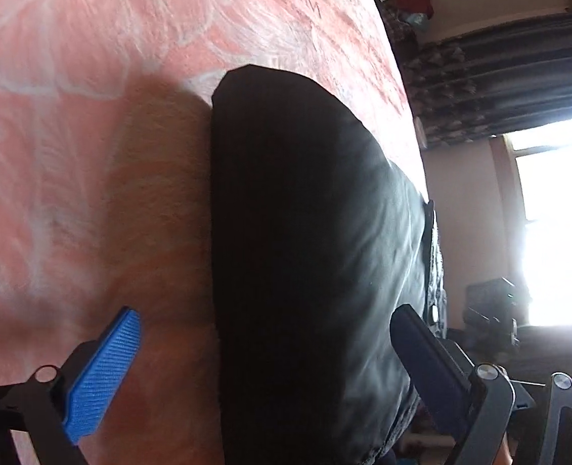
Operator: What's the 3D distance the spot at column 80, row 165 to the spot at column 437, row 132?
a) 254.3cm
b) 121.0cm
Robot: a
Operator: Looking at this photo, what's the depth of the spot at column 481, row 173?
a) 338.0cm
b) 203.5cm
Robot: b
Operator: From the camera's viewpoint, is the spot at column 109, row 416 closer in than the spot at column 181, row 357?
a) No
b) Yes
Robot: b
